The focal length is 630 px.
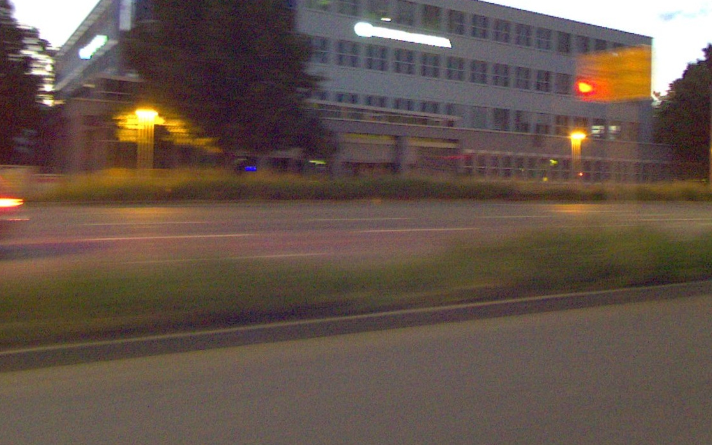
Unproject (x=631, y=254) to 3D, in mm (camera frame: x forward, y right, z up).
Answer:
(8062, 3387, -368)

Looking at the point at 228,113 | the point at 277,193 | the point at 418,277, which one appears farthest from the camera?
the point at 228,113

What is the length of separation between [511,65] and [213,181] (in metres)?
38.2

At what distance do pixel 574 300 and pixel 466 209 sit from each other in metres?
17.0

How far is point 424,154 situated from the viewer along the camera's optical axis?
4377 cm

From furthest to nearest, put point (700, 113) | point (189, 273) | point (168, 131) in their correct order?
point (700, 113)
point (168, 131)
point (189, 273)

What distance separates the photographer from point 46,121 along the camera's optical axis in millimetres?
40783

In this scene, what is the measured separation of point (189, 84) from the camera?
1014 inches

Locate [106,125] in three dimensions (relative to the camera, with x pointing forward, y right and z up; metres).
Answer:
(32.74, -13.43, 4.99)

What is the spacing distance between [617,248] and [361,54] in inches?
1579

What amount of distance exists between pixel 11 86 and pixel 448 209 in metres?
22.5

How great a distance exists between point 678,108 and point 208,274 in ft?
227

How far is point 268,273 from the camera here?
19.5ft

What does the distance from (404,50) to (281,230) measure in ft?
120

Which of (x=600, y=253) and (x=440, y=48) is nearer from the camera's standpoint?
(x=600, y=253)

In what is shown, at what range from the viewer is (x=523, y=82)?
55527mm

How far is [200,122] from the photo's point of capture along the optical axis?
27.2 m

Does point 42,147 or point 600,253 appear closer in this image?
point 600,253

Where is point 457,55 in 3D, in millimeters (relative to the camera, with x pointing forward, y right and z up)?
(50992, 8238, 13079)

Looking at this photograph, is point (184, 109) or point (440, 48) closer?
point (184, 109)

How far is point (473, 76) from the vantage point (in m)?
59.8

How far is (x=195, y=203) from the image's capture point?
74.6 ft

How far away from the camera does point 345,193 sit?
1001 inches
